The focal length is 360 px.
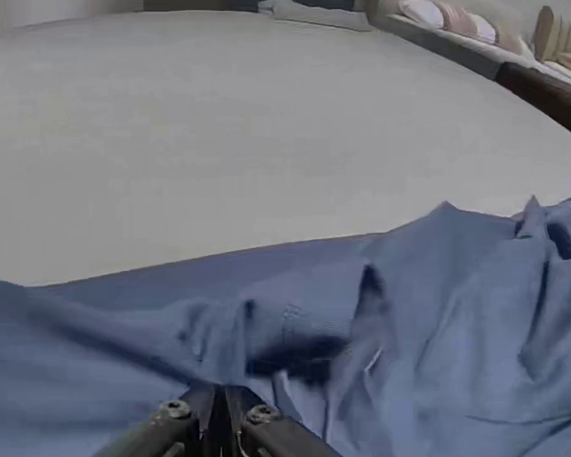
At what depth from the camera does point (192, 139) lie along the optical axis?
27.4cm

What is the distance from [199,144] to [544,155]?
45.6cm

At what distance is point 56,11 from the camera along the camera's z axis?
1865 millimetres

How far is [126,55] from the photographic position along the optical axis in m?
0.482

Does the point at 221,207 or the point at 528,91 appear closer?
the point at 221,207

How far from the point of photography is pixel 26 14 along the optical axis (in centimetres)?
177.2

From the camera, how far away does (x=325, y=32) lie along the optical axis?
2.731 ft

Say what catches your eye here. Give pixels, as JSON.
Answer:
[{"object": "crumpled blue T-shirt", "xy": [447, 345]}]

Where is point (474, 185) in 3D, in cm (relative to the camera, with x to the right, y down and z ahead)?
(16.9, -3.8, 29.4)

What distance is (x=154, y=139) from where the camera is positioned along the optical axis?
26.7cm

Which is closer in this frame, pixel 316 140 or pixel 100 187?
pixel 100 187

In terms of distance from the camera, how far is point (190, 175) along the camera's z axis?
0.233 m

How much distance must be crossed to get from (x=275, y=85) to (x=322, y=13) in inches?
29.28

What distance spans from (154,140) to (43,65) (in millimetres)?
373

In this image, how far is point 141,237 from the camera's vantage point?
0.183m

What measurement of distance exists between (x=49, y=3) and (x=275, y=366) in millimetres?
2815

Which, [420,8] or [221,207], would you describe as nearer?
[221,207]

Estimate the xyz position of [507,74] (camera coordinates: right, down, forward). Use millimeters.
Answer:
(1174, -787, 1564)
